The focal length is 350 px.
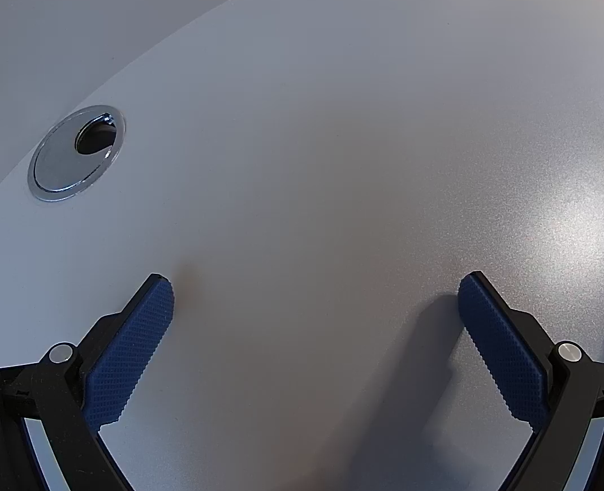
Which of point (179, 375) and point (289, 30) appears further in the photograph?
point (289, 30)

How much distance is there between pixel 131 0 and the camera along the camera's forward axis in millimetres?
159

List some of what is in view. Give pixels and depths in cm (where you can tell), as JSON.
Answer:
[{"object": "grey table", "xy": [373, 124], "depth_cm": 15.2}, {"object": "chrome cable grommet", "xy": [77, 153]}]

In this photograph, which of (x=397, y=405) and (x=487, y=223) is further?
(x=487, y=223)

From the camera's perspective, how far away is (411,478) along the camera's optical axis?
3.49 inches

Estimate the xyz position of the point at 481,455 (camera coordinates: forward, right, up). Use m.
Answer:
(0.089, 0.057, -0.072)

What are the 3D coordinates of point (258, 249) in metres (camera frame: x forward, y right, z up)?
(0.127, -0.016, -0.001)

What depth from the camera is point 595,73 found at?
0.18 metres

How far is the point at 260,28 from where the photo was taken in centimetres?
19.5

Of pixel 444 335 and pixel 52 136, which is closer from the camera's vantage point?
pixel 444 335

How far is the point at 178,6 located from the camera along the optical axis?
191 millimetres

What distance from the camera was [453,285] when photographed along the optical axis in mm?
117

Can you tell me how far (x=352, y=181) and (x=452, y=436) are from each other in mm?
104

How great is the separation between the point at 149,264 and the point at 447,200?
0.394ft

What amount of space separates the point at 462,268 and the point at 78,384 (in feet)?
0.41

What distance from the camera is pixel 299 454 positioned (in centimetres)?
9.5

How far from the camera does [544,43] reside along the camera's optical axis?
0.627 feet

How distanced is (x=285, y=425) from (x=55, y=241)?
0.403ft
